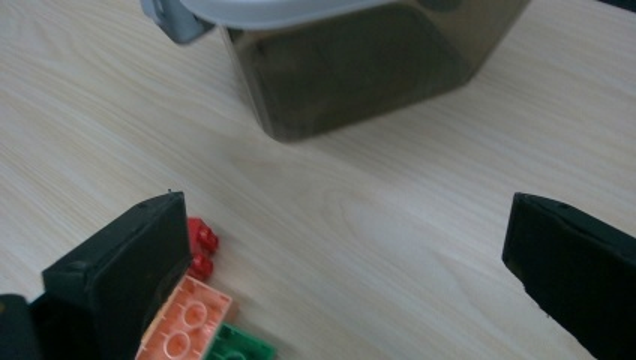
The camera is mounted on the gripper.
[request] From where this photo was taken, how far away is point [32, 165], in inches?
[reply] 9.6 in.
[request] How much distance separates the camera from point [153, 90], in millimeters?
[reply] 278 mm.
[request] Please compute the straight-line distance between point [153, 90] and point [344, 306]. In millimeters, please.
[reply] 234 mm.
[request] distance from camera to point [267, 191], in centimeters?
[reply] 23.4 cm.
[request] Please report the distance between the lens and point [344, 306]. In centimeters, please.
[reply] 19.7 cm.
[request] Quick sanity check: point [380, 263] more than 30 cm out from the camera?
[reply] No.
